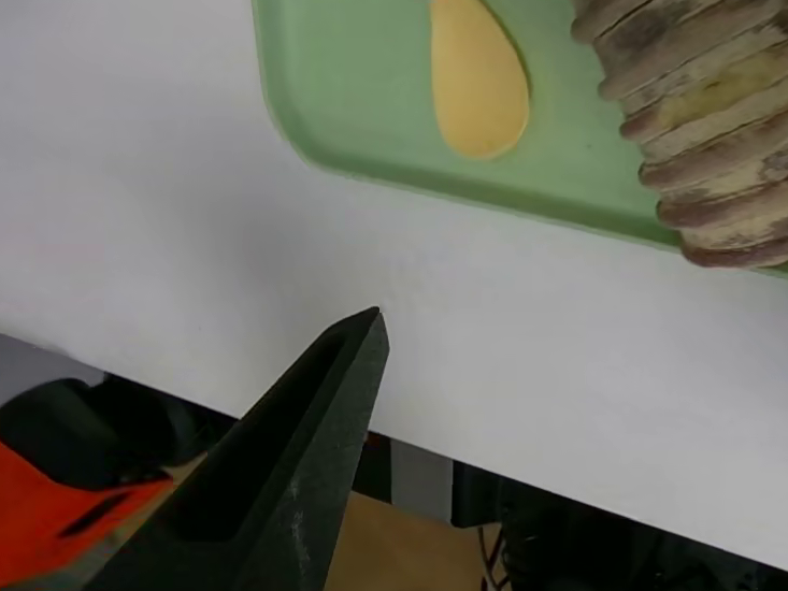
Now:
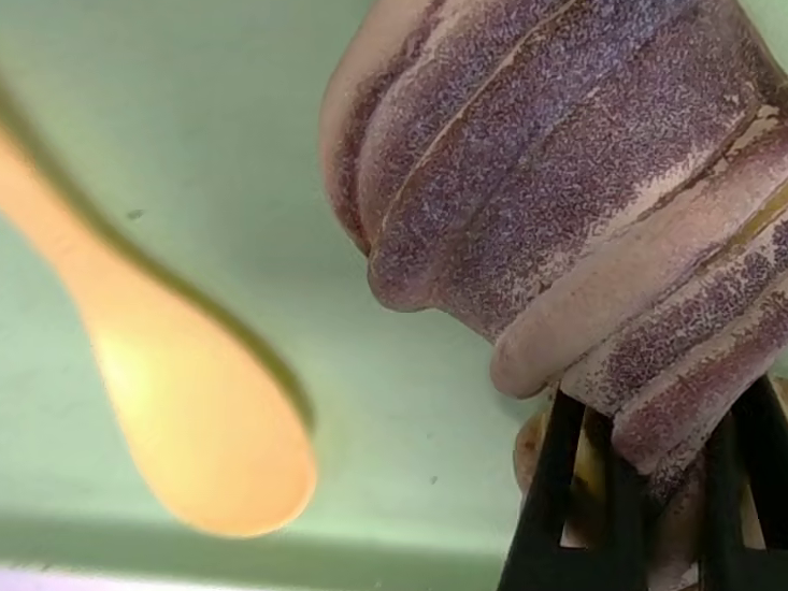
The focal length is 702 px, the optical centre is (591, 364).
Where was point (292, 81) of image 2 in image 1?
out of view
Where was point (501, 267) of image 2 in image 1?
out of view
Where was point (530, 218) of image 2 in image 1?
out of view
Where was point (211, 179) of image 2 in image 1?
out of view
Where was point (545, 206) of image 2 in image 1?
out of view
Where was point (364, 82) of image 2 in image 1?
out of view
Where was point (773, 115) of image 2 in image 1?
out of view
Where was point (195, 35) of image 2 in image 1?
out of view
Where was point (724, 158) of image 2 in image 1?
out of view
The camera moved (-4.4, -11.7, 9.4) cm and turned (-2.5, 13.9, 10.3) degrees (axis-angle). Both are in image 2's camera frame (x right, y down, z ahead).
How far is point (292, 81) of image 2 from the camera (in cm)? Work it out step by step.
Same point in image 1: out of view, so can't triangulate
Estimated depth ≈ 12.3 cm
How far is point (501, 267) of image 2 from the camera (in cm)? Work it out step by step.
Same point in image 1: out of view, so can't triangulate
Estimated depth ≈ 9.7 cm
